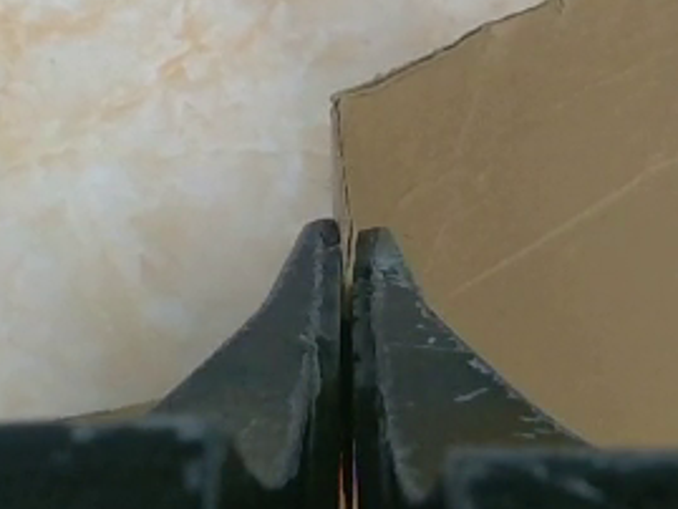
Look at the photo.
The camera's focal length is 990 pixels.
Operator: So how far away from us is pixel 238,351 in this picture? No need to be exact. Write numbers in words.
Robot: Ten centimetres.
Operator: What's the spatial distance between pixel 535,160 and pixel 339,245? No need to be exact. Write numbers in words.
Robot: Nine centimetres.
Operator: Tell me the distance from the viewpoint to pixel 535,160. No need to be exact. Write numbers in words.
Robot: Twenty-two centimetres.
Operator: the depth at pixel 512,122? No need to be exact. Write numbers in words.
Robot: Twenty-one centimetres.
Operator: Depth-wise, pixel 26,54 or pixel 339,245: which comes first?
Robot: Pixel 339,245.
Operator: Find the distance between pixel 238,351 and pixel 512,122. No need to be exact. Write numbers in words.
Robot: Twelve centimetres.
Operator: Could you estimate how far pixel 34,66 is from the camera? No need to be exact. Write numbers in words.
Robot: Forty-seven centimetres.
